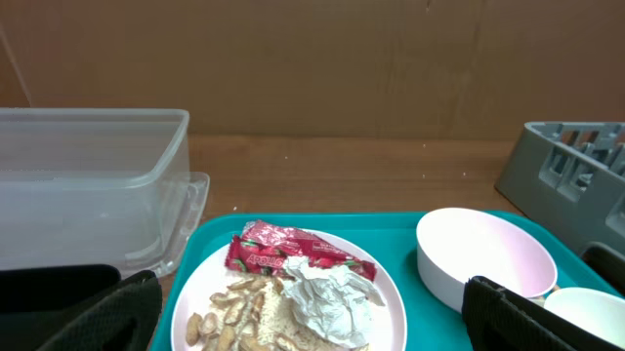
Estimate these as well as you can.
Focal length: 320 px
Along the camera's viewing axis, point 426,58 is 566 millimeters out.
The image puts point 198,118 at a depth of 593 millimeters.
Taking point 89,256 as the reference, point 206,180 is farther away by 146 millimeters.
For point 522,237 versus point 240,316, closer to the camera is point 240,316.
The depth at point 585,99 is 630 millimeters.
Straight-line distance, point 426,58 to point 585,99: 355 millimeters.
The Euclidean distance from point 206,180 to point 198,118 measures 198 millimeters.
